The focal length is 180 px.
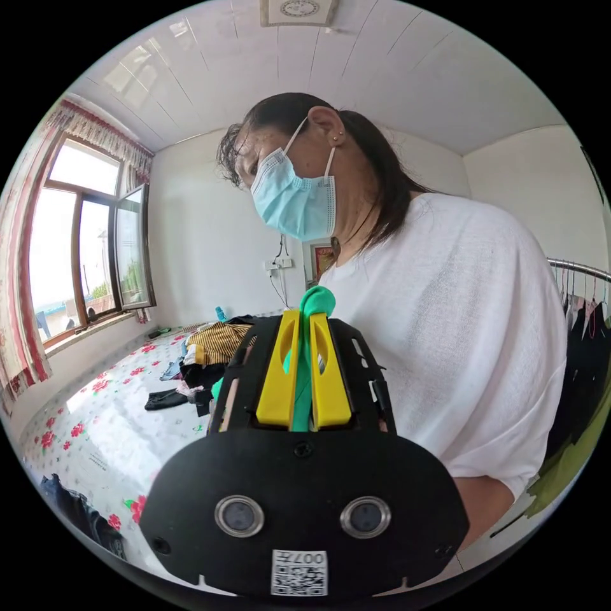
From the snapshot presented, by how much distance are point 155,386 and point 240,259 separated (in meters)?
1.647

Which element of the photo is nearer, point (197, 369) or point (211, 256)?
point (197, 369)

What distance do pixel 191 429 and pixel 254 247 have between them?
76.53 inches

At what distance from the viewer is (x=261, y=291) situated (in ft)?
7.187

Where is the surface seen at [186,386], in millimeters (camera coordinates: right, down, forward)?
(-712, 443, 854)

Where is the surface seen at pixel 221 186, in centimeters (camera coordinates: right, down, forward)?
(-107.9, -154.8, 176.9)

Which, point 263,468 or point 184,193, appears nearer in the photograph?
point 263,468

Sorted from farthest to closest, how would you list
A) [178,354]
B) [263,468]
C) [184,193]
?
1. [184,193]
2. [178,354]
3. [263,468]

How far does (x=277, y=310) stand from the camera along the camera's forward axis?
88.25 inches

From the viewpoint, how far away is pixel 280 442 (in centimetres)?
4.8

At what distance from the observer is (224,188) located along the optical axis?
1782 millimetres

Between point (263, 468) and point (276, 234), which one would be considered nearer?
point (263, 468)

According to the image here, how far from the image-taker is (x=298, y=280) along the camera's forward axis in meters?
2.236

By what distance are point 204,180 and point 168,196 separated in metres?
0.548

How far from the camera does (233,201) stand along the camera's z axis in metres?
1.849

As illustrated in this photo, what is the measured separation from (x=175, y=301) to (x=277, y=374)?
2640 millimetres

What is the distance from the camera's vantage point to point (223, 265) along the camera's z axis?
203.5 cm

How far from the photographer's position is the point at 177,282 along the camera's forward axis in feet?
6.482

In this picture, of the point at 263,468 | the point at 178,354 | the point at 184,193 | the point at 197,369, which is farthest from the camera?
the point at 184,193

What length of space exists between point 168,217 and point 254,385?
2.747 meters

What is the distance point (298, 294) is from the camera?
2.264 m

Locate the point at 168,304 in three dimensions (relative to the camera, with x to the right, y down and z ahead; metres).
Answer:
(-1.905, -0.089, 2.018)

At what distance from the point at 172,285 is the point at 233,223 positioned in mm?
1146
